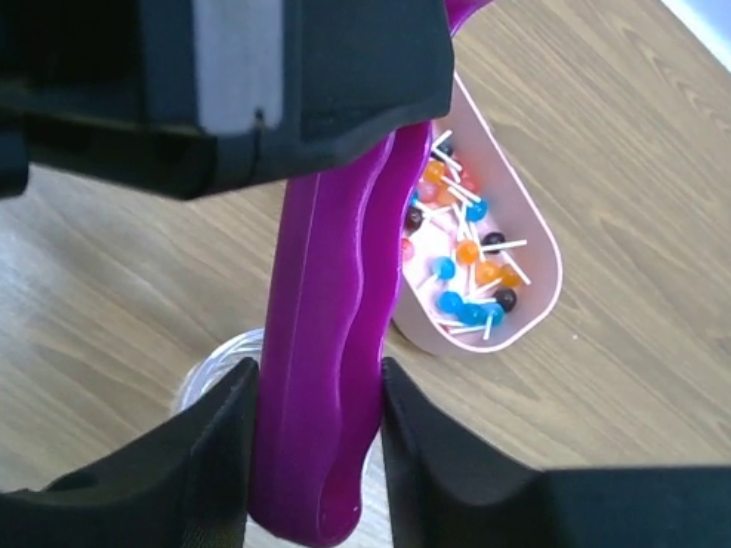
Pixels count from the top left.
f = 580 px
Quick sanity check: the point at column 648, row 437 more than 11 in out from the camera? Yes.
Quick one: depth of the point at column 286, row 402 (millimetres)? The point at column 286, row 402 sits about 114 mm away.
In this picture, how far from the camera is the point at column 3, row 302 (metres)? The camera is 0.258 m from the point at column 3, row 302.
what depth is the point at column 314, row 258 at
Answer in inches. I'd say 4.4 in.
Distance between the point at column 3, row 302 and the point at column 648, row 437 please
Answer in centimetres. Estimated: 39.8 cm.
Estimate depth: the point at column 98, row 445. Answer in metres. Maybe 0.261 m.
